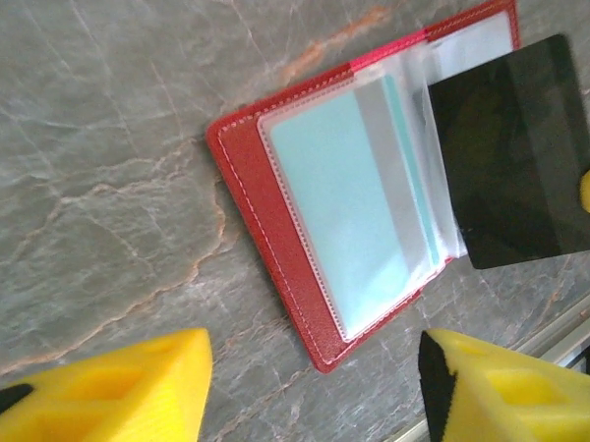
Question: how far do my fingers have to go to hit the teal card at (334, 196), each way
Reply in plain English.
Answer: That's 0.7 centimeters to the right, 1.5 centimeters up and 5.8 centimeters forward.

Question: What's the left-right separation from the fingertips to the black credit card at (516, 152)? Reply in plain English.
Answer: Maybe 7.7 centimeters to the right.

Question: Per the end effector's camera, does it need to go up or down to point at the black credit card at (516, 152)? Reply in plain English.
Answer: Head up to aim at the black credit card at (516, 152).

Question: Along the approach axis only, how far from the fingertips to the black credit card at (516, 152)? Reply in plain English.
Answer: 7.4 centimeters forward.

